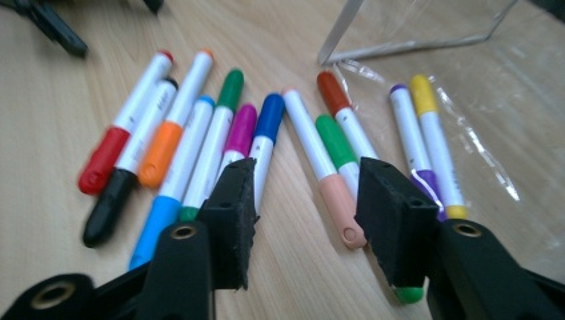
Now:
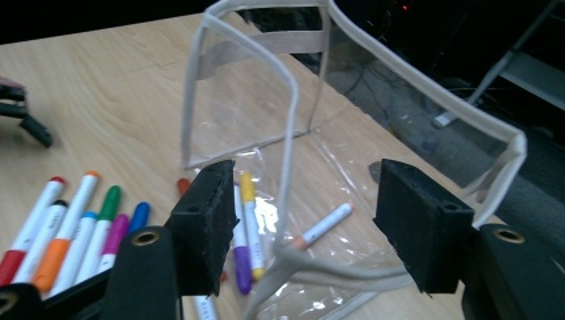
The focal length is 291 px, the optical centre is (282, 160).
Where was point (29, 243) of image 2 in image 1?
[134, 123]
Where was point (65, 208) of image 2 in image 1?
[176, 88]
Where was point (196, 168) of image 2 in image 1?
[335, 64]
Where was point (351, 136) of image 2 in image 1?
[552, 51]
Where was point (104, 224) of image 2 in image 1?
[226, 113]
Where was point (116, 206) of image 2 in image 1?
[239, 94]
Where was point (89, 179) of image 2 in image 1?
[204, 58]
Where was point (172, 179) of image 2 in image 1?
[307, 75]
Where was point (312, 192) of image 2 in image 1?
[509, 116]
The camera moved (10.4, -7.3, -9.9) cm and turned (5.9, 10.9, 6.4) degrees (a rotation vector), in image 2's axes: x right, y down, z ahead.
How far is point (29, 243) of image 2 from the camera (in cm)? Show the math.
Match in image 1: (134, 123)
Lens distortion: small
Corrected for the turn = (134, 123) rotated by (-5.9, -10.9, -6.4) degrees = (55, 172)
Parallax in y = 172 - 243 = -71 px
Pixels from centre = 172 - 160 = 12 px
Depth = (focal length · move down - pixels from centre · move ahead) / parallax = (291 · (-7.3) - 12 · (-9.9)) / (-71) = (-2124.3 - (-118.8)) / (-71) = -2005.5 / (-71) = 28.2 cm
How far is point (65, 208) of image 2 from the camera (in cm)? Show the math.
Match in image 1: (176, 88)
Lens distortion: small
Corrected for the turn = (176, 88) rotated by (-5.9, -10.9, -6.4) degrees = (104, 130)
Parallax in y = 130 - 208 = -78 px
Pixels from centre = 130 - 160 = -30 px
Depth = (focal length · move down - pixels from centre · move ahead) / parallax = (291 · (-7.3) - (-30) · (-9.9)) / (-78) = (-2124.3 - 297) / (-78) = -2421.3 / (-78) = 31.0 cm
